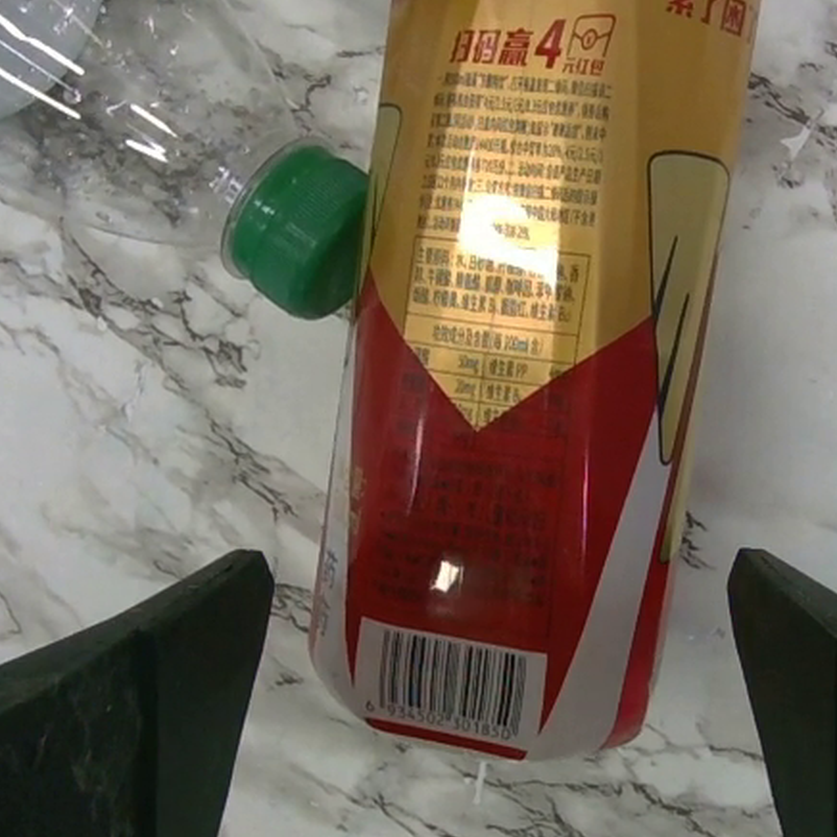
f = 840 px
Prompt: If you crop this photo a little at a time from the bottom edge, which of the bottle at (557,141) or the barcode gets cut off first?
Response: The barcode.

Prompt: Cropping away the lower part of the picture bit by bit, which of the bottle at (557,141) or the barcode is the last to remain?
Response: The bottle.

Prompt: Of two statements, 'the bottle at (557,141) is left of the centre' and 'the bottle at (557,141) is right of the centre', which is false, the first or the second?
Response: The first.

